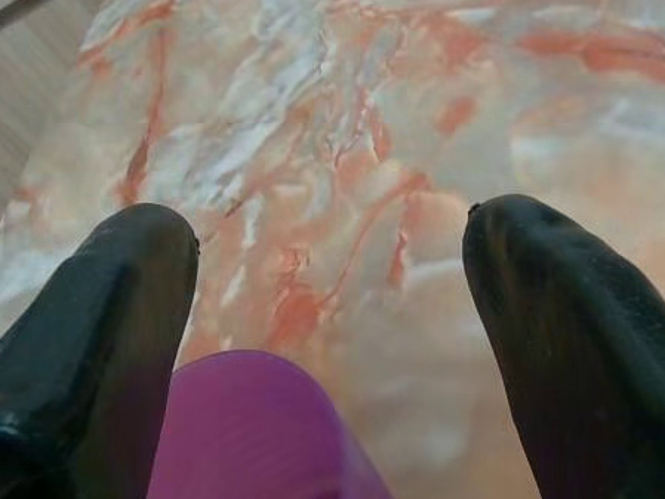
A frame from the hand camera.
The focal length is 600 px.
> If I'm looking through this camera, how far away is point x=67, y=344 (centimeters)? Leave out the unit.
5.9
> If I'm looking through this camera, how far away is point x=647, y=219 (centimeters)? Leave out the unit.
22.3
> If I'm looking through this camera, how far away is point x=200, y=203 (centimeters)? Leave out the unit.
35.4
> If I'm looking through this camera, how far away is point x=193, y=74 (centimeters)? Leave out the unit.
46.1
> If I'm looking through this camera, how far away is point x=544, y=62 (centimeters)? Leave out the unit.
29.9
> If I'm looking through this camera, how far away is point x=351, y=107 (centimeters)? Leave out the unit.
34.6
